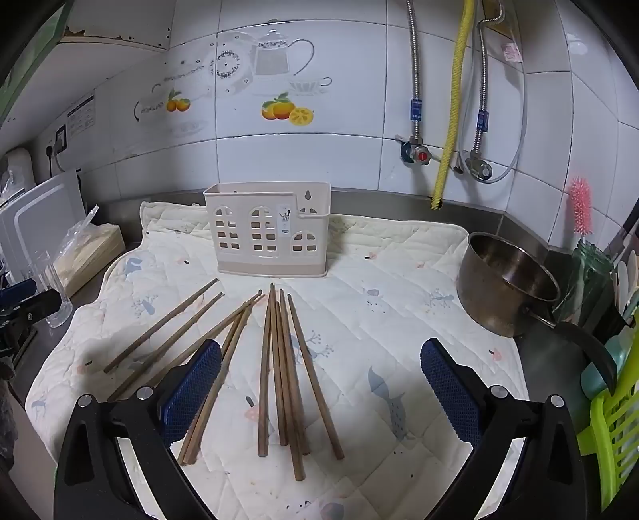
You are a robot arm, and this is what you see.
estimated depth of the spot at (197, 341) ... 27.8 centimeters
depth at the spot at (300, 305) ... 34.6 centimeters
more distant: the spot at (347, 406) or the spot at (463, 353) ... the spot at (463, 353)
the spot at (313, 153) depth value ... 43.1 centimeters
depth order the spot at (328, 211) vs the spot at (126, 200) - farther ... the spot at (126, 200)
